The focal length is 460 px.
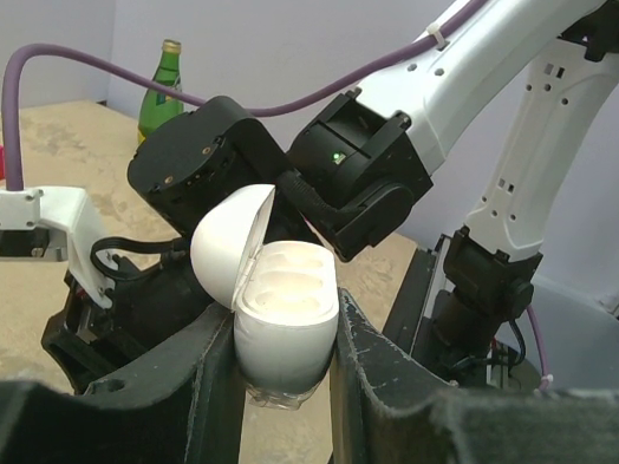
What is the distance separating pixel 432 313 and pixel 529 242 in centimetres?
18.1

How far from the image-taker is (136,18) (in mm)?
866

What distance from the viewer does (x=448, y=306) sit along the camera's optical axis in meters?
0.52

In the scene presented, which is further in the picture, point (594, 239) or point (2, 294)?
point (594, 239)

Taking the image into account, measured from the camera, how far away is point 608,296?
732 millimetres

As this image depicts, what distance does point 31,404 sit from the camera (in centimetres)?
3.5

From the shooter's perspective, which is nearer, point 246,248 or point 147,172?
point 246,248

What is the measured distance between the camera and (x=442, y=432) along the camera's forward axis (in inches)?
1.33

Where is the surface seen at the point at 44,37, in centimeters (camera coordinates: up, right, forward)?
(32.9, -44.7, 76.5)

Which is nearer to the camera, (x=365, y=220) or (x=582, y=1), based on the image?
(x=365, y=220)

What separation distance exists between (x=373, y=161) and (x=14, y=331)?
341mm

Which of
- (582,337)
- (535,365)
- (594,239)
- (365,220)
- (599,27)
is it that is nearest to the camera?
(365,220)

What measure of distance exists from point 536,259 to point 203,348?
0.44m

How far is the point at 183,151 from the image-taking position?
219 mm

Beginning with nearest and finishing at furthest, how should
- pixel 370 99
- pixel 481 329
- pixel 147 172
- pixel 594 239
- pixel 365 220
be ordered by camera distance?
pixel 147 172
pixel 365 220
pixel 370 99
pixel 481 329
pixel 594 239

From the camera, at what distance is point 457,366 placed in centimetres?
49.6

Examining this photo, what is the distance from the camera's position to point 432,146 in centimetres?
27.9

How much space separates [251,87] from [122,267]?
1.993ft

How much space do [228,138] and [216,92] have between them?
0.69 m

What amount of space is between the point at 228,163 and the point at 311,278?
0.12 metres

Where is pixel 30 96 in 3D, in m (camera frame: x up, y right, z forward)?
(0.236, -0.486, 0.792)

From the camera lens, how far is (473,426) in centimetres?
3.2

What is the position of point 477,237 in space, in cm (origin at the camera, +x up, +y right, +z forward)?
(-0.6, 16.7, 45.6)
